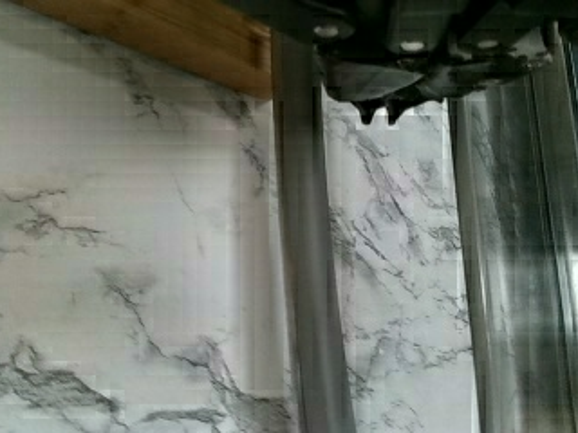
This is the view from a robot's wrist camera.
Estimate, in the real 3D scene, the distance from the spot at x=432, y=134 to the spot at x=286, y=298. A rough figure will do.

0.14 metres.

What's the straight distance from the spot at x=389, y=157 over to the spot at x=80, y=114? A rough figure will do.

0.15 metres.

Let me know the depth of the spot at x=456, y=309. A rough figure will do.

0.30 metres.

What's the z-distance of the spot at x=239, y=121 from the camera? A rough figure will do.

0.22 metres.

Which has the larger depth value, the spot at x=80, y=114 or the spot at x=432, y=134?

The spot at x=432, y=134.

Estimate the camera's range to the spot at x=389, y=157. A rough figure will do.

0.28 metres.

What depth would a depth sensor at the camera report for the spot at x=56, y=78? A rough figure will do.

0.18 metres.

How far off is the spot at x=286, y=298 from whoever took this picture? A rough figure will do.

0.23 metres.

